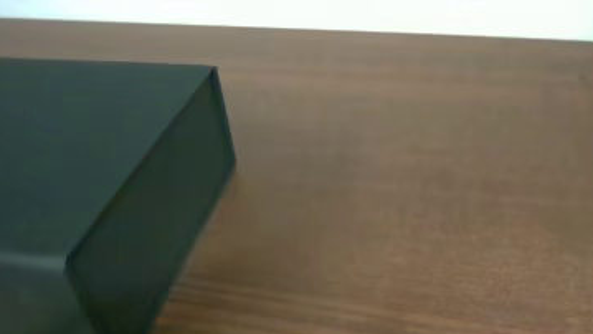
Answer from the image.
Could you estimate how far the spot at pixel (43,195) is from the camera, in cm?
27.2 cm

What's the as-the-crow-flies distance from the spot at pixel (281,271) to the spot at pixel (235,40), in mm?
360 mm

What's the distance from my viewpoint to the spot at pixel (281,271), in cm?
32.7 cm

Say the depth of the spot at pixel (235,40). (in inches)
24.3 in

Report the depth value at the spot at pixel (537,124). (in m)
0.427 m

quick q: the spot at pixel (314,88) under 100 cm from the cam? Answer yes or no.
Yes

